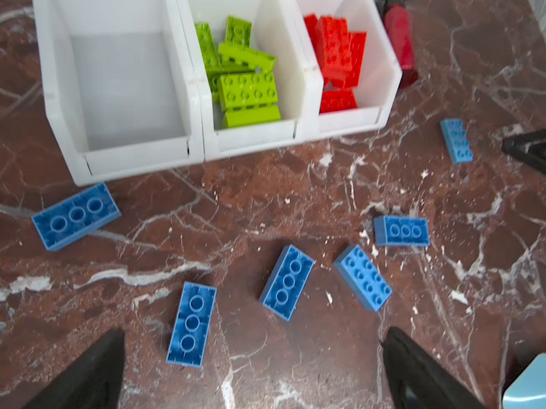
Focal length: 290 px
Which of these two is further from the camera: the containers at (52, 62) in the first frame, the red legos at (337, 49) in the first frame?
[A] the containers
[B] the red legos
[B] the red legos

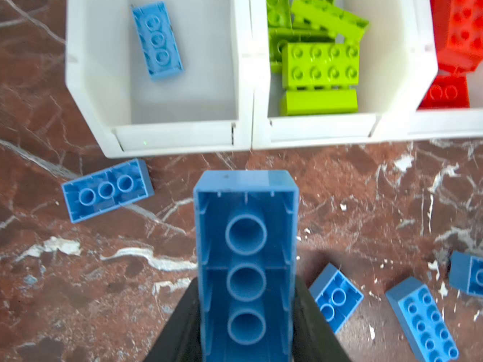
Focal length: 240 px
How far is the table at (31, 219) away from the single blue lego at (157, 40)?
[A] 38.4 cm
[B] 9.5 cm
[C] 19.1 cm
[C] 19.1 cm

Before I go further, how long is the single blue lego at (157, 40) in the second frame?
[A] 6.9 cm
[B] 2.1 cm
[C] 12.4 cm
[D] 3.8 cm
[A] 6.9 cm

